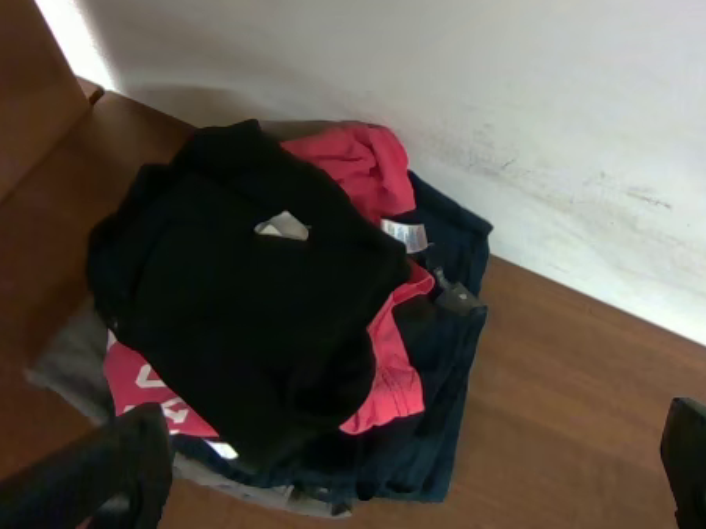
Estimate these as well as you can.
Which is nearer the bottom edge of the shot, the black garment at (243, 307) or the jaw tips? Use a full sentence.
The jaw tips are nearer the bottom of the shot than the black garment at (243, 307).
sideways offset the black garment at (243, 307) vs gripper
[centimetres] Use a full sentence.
For the fingers to line up with the black garment at (243, 307), the hand should shift 10.8 centimetres left.
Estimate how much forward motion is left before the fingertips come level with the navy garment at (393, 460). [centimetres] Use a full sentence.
Moving straight along its axis, the tool tip reaches the level of the navy garment at (393, 460) after 19.6 centimetres.
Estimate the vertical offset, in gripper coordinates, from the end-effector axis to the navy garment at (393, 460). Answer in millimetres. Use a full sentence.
In gripper coordinates, the vertical correction needed to align with the navy garment at (393, 460) is 233 millimetres down.
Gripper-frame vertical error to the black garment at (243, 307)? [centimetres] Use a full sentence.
The TCP, moving up or down in the end effector's frame to center on the black garment at (243, 307), needs to go 9.6 centimetres down.
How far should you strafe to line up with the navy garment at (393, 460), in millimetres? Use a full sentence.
With respect to the gripper tips, the lateral displacement of the navy garment at (393, 460) is 19 millimetres left.
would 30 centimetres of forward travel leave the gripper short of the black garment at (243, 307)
no
